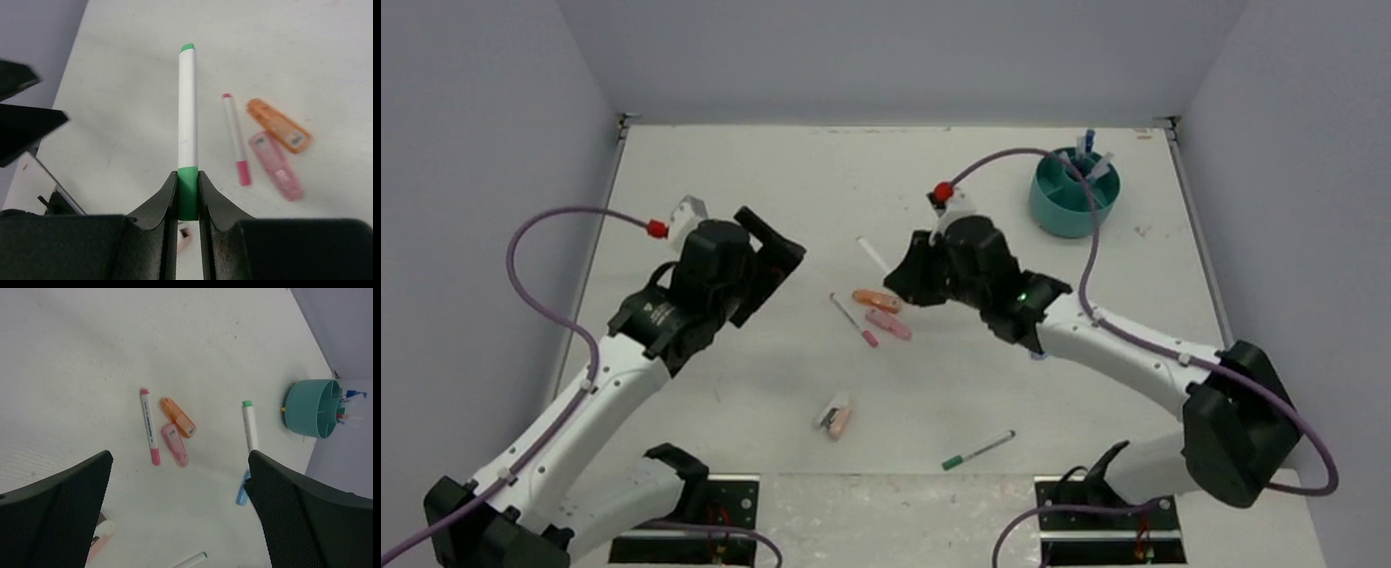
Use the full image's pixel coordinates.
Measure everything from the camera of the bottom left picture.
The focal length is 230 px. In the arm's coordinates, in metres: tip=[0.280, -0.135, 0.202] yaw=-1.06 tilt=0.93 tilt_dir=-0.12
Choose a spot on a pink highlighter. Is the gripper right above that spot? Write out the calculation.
Pink highlighter: pixel (175, 444)
Going straight down, the gripper lands at: (89, 432)
Offset right in the picture ~ 0.131 m
Offset up in the picture ~ -0.031 m
Picture right, in the arm's axes = (cos(yaw), sin(yaw)) = (cos(-1.06), sin(-1.06)) = (0.489, -0.872)
Picture up, in the arm's axes = (-sin(yaw), cos(yaw)) = (0.872, 0.489)
Move = offset right * picture right + offset up * picture up = 0.131 * (0.489, -0.872) + (-0.031) * (0.872, 0.489) = (0.037, -0.129) m
Goal = tip + move = (0.280, -0.135) + (0.037, -0.129) = (0.317, -0.264) m
Length of the move = sqrt(0.037**2 + (-0.129)**2) = 0.134 m
Lined up (within 0.02 m)? 0.134 >= 0.02, so no
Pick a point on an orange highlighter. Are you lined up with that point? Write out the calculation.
Orange highlighter: pixel (177, 417)
Going straight down, the gripper lands at: (89, 432)
Offset right in the picture ~ 0.135 m
Offset up in the picture ~ 0.014 m
Picture right, in the arm's axes = (cos(yaw), sin(yaw)) = (cos(-1.06), sin(-1.06)) = (0.489, -0.872)
Picture up, in the arm's axes = (-sin(yaw), cos(yaw)) = (0.872, 0.489)
Move = offset right * picture right + offset up * picture up = 0.135 * (0.489, -0.872) + 0.014 * (0.872, 0.489) = (0.078, -0.111) m
Goal = tip + move = (0.280, -0.135) + (0.078, -0.111) = (0.358, -0.246) m
Length of the move = sqrt(0.078**2 + (-0.111)**2) = 0.136 m
Lined up (within 0.02 m)? 0.136 >= 0.02, so no
